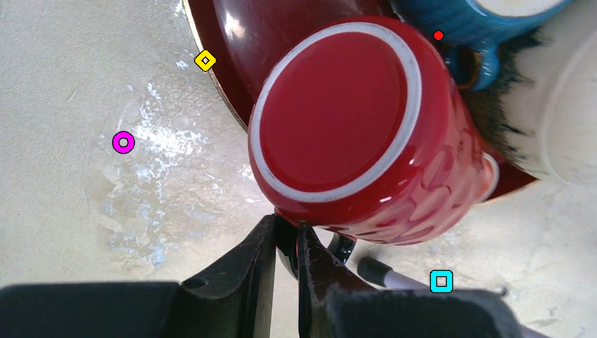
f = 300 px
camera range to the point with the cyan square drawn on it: 28.6 centimetres
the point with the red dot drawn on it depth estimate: 14.3 centimetres
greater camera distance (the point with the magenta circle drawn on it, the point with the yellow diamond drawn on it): the point with the magenta circle drawn on it
